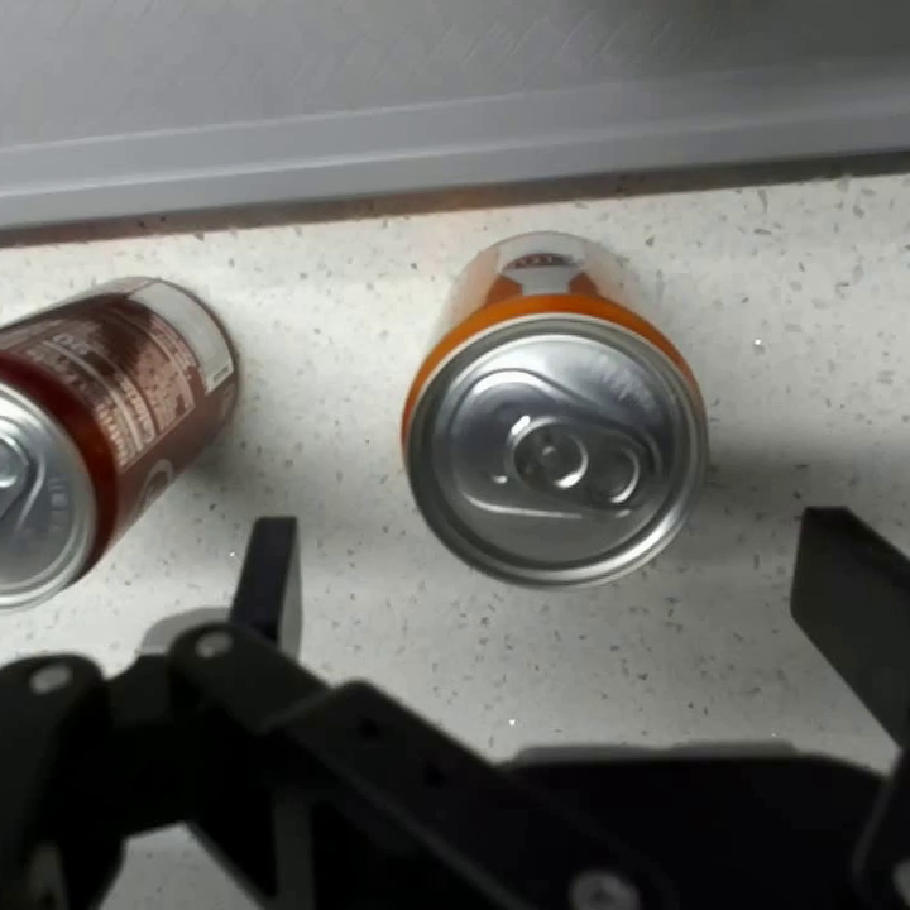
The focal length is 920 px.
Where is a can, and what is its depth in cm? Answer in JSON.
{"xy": [20, 440], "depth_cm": 18.3}
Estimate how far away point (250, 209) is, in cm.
26.4
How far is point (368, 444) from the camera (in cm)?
28.2
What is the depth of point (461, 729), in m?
0.312
